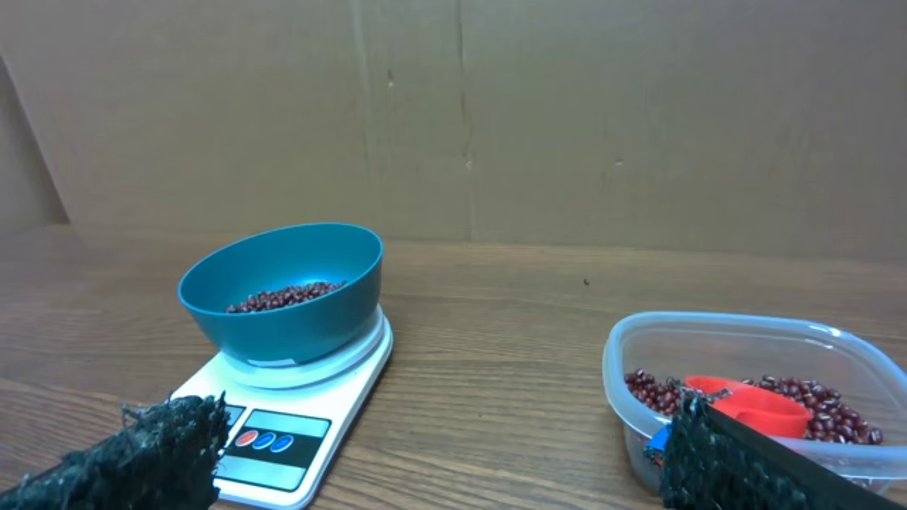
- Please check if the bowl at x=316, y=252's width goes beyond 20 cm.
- No.
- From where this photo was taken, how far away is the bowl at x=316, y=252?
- 46.3 cm.
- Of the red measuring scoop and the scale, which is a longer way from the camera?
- The scale.
